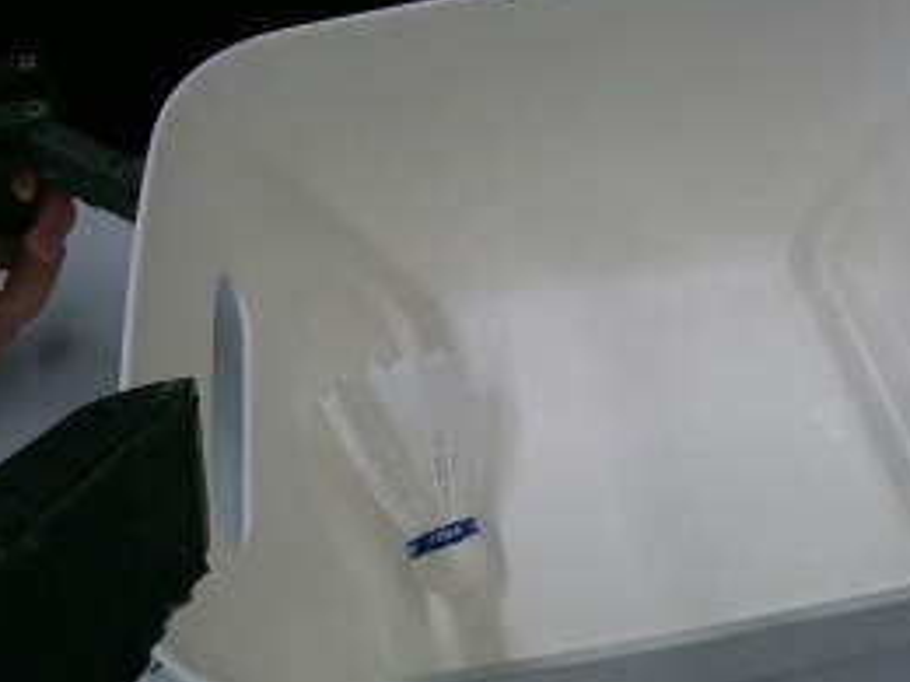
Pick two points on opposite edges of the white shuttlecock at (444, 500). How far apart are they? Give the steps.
True size ~ 8.7 cm
Edges: (376, 363), (482, 576)
Size in the image = sqrt((482 - 376)**2 + (576 - 363)**2) = 238 px
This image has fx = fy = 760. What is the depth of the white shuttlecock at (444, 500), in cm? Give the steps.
Depth = focal length * true size / size in the image = 760 * 8.7 / 238 = 27.8 cm
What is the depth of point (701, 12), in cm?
23.9
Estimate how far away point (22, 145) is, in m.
0.23
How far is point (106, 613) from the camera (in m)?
0.07
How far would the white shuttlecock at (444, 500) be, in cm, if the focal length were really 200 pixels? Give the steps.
Depth = focal length * true size / size in the image = 200 * 8.7 / 238 = 7.3 cm
